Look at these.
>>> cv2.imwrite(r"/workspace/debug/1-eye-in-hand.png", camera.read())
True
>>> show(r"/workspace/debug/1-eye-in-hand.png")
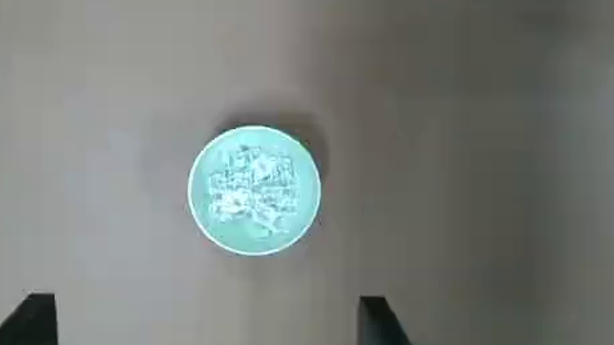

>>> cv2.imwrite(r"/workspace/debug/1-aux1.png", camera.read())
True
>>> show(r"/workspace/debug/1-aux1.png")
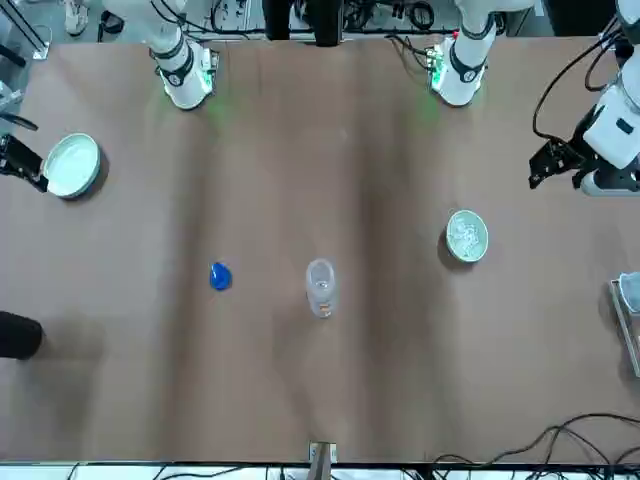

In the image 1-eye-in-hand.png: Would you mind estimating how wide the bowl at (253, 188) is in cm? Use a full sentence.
The bowl at (253, 188) is roughly 14.2 centimetres across.
